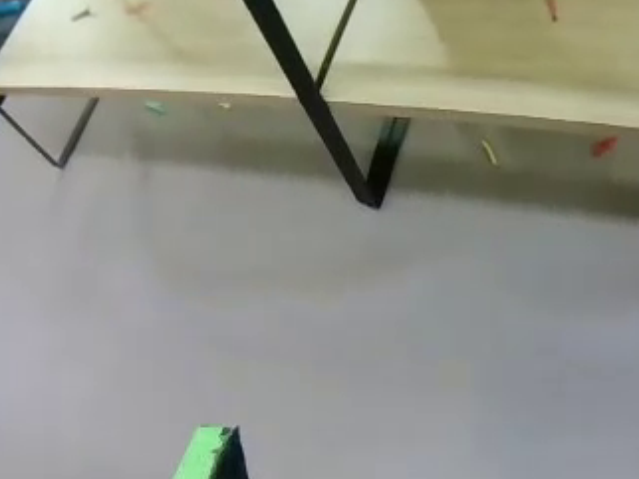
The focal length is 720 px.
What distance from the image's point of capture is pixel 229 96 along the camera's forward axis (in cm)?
56.9

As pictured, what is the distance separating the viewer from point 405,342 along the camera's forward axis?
1.950 ft

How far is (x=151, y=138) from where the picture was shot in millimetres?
803

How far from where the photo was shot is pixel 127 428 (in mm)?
649

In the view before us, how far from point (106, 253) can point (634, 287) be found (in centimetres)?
52.7

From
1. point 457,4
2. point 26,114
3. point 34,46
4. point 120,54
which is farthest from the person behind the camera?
point 26,114

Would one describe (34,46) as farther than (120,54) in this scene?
Yes

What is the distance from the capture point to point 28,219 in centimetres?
81.8

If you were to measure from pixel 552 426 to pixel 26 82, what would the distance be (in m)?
0.58

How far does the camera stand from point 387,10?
0.55 m

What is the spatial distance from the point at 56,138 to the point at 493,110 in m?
0.60

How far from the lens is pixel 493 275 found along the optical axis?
0.59 metres

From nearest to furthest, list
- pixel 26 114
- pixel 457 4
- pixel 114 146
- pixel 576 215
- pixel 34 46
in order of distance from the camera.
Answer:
pixel 457 4, pixel 576 215, pixel 34 46, pixel 114 146, pixel 26 114

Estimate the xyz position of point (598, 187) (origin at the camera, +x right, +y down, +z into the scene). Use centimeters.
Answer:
(24.3, -4.6, 59.5)

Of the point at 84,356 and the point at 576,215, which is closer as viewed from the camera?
the point at 576,215

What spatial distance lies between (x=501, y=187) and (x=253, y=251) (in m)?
0.24

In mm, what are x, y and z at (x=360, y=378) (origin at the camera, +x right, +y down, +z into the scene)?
(32, 116, 595)

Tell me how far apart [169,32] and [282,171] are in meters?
0.18

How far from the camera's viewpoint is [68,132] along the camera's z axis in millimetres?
861

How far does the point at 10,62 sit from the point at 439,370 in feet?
1.75

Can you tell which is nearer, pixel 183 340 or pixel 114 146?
pixel 183 340

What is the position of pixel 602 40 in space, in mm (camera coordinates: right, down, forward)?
(198, -144, 471)

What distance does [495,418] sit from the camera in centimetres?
54.0
